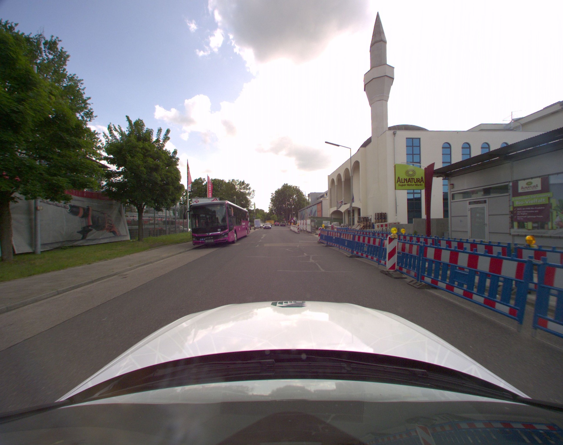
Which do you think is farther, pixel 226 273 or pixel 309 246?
pixel 309 246

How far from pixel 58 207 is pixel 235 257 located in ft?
38.9

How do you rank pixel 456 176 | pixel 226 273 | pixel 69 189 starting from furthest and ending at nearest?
pixel 456 176
pixel 69 189
pixel 226 273

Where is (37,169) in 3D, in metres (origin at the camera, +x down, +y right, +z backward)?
(-1.83, -8.90, -7.57)

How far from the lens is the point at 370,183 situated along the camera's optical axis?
28.2 meters

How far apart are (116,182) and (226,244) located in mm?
8637

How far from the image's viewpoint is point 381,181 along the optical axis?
25505mm

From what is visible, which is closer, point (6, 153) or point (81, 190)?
point (6, 153)

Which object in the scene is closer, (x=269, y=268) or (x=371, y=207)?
(x=269, y=268)

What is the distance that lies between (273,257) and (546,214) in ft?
41.1

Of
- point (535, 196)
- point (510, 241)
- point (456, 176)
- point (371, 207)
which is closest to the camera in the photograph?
point (535, 196)

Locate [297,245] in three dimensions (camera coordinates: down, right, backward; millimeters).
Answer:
(1526, 776, -13233)

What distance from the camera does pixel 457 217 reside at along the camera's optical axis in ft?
46.9

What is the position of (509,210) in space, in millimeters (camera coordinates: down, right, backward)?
(-541, 11802, -11103)

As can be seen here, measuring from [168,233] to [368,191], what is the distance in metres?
27.0

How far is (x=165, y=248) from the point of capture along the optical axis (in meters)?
13.4

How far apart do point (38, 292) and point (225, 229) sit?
949 centimetres

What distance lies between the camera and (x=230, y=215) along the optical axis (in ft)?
51.1

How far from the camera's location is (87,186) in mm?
8892

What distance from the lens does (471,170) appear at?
13.2m

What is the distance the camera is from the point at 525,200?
1035 centimetres

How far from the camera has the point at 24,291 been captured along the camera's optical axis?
5165mm

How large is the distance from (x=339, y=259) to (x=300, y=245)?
4.88 meters
